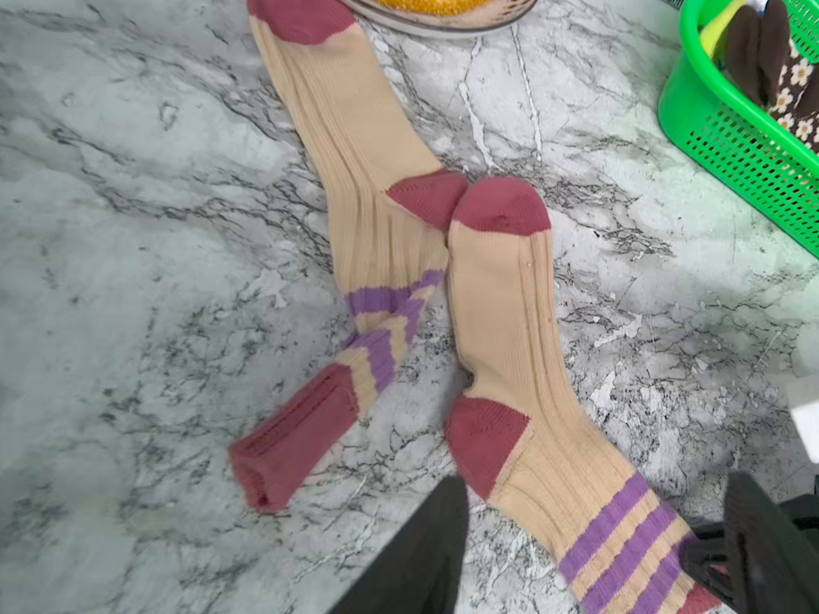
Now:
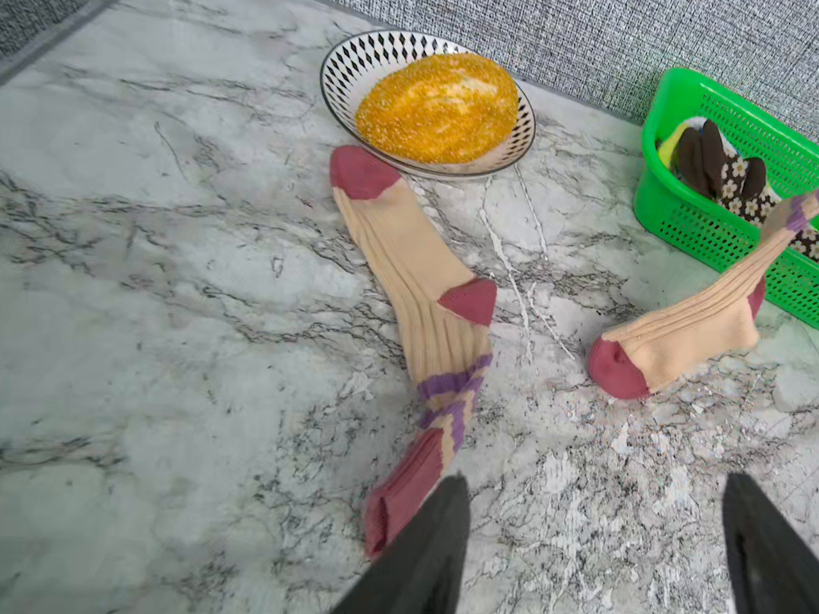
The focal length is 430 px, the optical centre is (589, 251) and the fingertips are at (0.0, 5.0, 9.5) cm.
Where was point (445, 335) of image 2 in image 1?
[387, 237]
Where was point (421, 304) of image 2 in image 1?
[363, 193]
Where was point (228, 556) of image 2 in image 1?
[54, 491]
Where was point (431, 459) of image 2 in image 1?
[337, 396]
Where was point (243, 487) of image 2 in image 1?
[86, 402]
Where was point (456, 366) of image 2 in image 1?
[396, 279]
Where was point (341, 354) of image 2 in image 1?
[248, 244]
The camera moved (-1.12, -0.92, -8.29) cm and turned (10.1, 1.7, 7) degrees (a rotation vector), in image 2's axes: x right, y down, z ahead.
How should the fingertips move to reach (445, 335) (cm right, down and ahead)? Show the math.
In image 1: (387, 237)
Lens distortion: small
Without the rotation = (387, 237) rotated by (-10.1, -1.7, -7) degrees = (372, 340)
Shift in x = 372 - 445 = -73 px
Pixels from centre = 372 - 589 = -217 px
Depth = (focal length * move right - pixels from centre * move ahead) / shift = (430 * (-1.12) - (-217) * (-8.29)) / (-73) = (-481.6 - 1798.93) / (-73) = -2280.53 / (-73) = 31.2 cm
Right of the camera ≈ -10.5 cm
Down from the camera ≈ 5.7 cm
From the fingertips = (right, down, depth) - fingertips = (-10.5, 5.7, 31.2) - (0.0, 5.0, 9.5) = (-10.5, 0.7, 21.7) cm
Is that point where the fingertips would close? no
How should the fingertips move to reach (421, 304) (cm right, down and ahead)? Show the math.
In image 1: (363, 193)
Lens distortion: small
Without the rotation = (363, 193) rotated by (-10.1, -1.7, -7) degrees = (346, 298)
Shift in x = 346 - 421 = -75 px
Pixels from centre = 346 - 589 = -243 px
Depth = (focal length * move right - pixels from centre * move ahead) / shift = (430 * (-1.12) - (-243) * (-8.29)) / (-75) = (-481.6 - 2014.47) / (-75) = -2496.07 / (-75) = 33.3 cm
Right of the camera ≈ -12.9 cm
Down from the camera ≈ 3.8 cm
From the fingertips = (right, down, depth) - fingertips = (-12.9, 3.8, 33.3) - (0.0, 5.0, 9.5) = (-12.9, -1.2, 23.8) cm
Is that point where the fingertips would close? no
